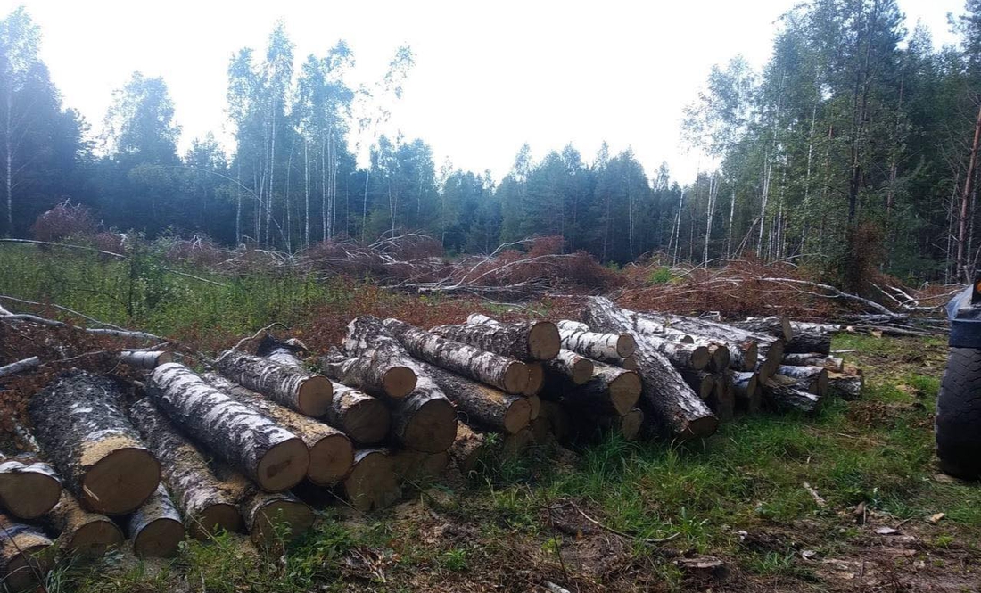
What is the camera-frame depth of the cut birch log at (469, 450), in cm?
394.3
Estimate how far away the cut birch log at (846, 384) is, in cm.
591.4
